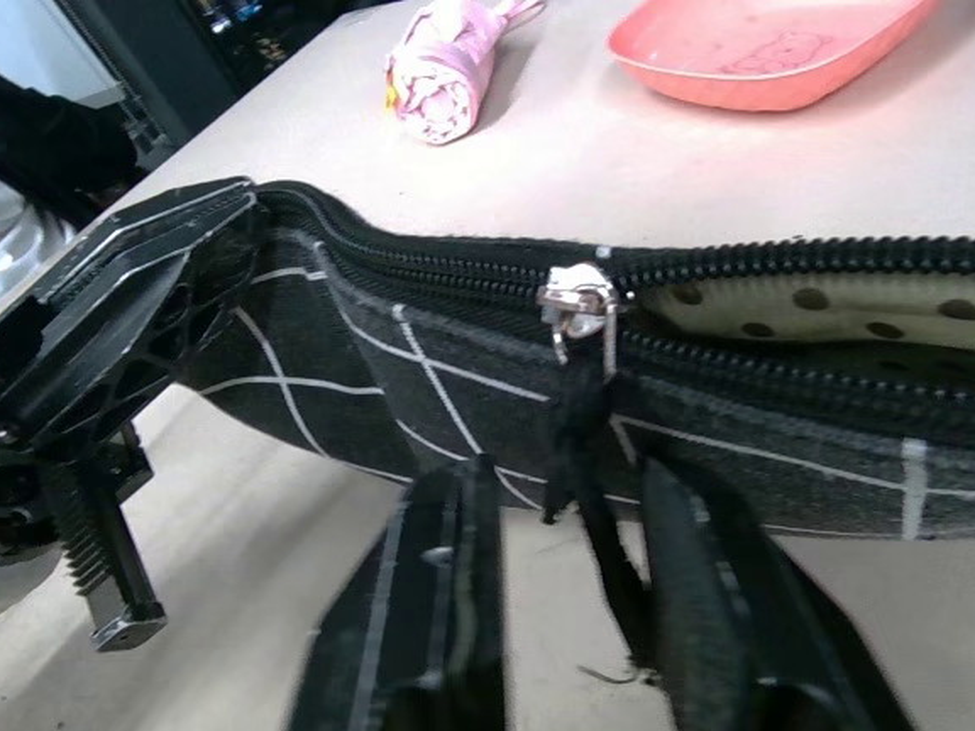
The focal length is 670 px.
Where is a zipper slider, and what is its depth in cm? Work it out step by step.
Position in the image: (579, 296)
Edge pixels: (544, 318), (617, 322)
Apparent size = √((617 - 544)² + (322 - 318)²) = 73 px
True size ≈ 1.0 cm
Distance = focal length × true size / apparent size = 670 × 1.0 / 73 = 9.2 cm
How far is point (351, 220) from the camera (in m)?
0.13
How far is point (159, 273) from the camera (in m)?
0.13
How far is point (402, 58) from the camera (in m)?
0.38
